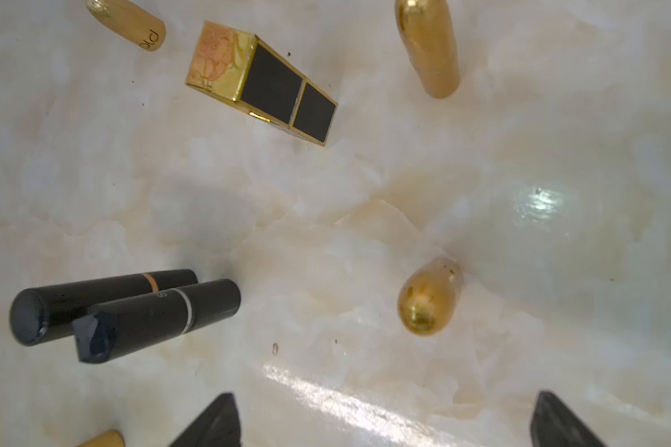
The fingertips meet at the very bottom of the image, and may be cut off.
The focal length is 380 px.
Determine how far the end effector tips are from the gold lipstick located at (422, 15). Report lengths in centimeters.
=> 11.1 cm
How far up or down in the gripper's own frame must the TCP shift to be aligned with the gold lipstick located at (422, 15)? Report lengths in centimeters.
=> 8.3 cm up
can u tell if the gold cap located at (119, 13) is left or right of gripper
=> Left
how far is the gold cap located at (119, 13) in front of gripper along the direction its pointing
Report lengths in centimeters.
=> 16.2 cm
